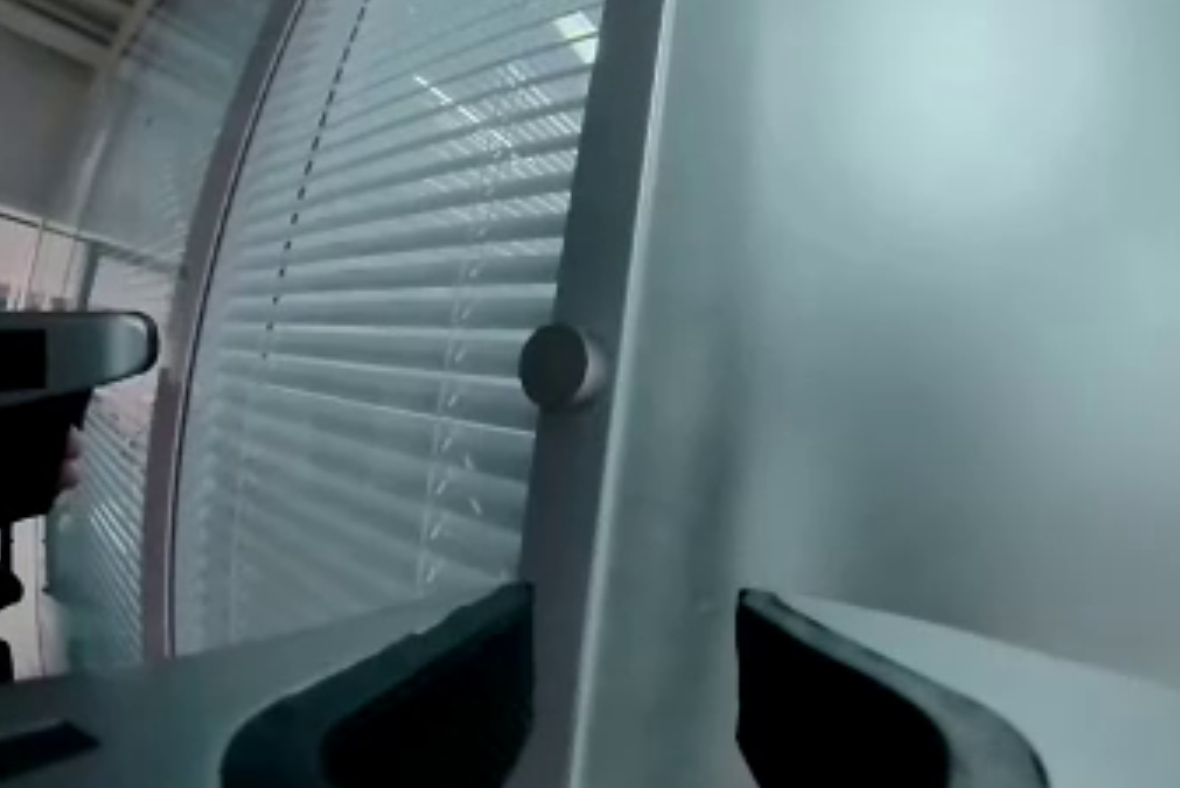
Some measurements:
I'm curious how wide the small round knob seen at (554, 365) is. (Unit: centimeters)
Approximately 3.3 cm.
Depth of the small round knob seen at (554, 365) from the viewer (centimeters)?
Approximately 18.8 cm.
